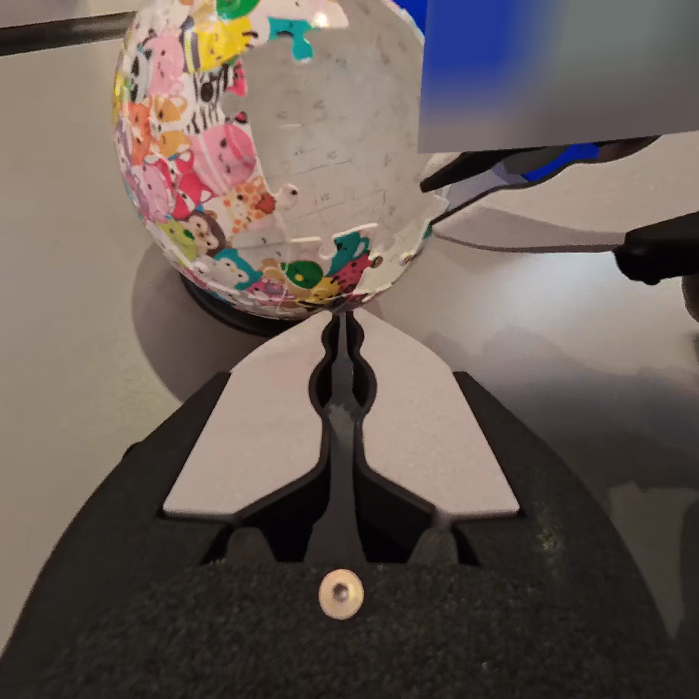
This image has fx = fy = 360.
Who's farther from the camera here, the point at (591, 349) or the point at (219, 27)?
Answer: the point at (591, 349)
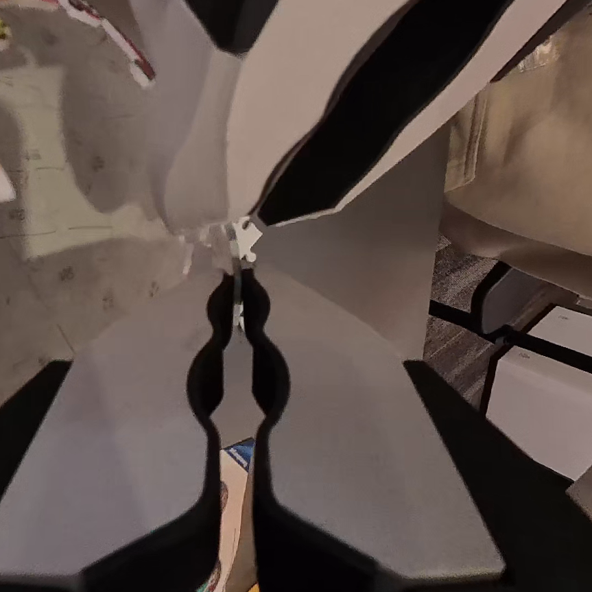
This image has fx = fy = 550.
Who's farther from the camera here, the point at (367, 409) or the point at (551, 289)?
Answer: the point at (551, 289)
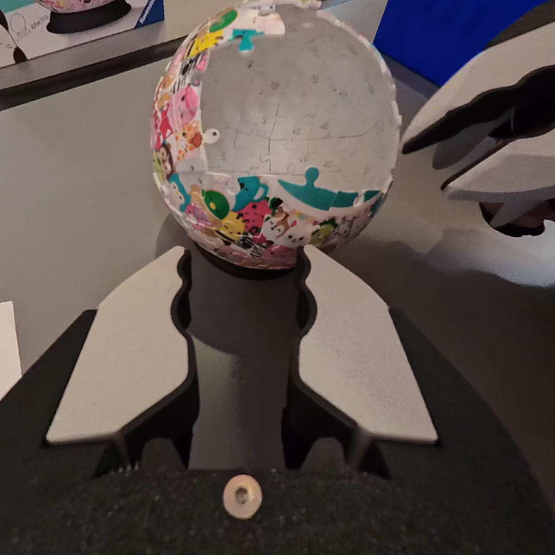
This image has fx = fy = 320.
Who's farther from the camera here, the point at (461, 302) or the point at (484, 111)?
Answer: the point at (461, 302)
